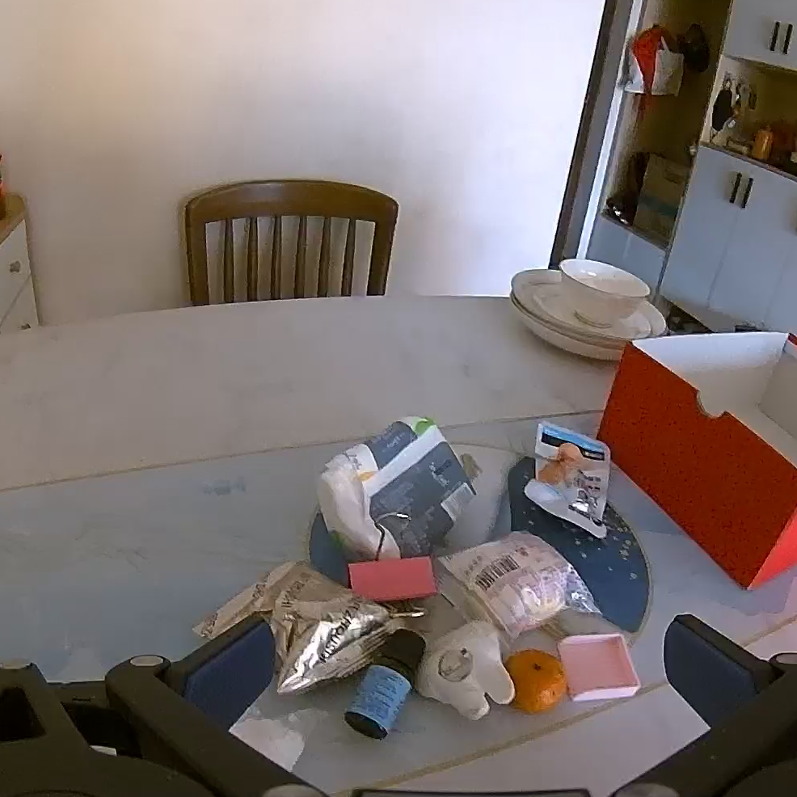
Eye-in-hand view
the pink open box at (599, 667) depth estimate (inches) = 14.1
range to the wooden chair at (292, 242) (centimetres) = 123.0
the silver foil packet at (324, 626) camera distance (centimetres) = 30.9
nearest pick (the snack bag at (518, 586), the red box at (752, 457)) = snack bag
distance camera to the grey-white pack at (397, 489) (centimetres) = 40.4
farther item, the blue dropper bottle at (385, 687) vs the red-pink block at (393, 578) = red-pink block
